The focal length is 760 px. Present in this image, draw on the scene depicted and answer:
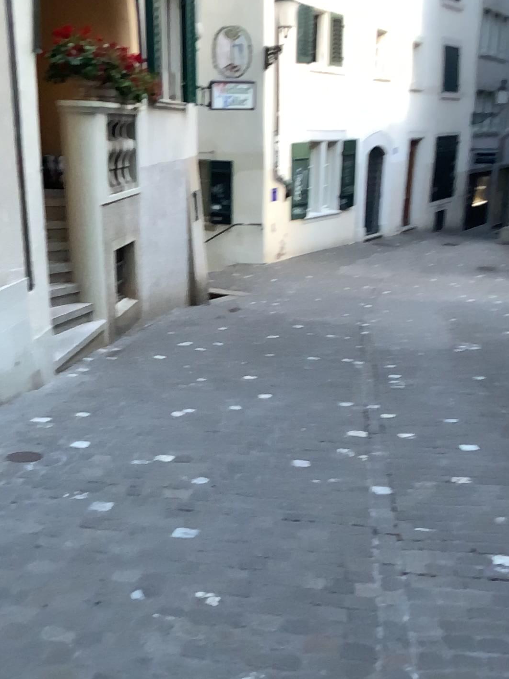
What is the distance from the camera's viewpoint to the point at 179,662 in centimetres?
219

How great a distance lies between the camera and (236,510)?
3.42 meters

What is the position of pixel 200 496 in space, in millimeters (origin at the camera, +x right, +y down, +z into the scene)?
(-253, 740, 3562)

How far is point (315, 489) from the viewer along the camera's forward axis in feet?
12.3

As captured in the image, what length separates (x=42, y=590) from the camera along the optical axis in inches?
101

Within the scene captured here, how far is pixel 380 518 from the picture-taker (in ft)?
11.3

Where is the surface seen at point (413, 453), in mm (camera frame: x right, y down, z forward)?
(907, 653, 4387)

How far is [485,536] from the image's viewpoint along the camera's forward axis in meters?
3.23

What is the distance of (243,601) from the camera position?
2593 millimetres

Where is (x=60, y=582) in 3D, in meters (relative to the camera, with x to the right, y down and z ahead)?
(-0.68, 0.85, 2.62)

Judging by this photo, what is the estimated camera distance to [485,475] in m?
4.02

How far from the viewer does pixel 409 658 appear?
230cm
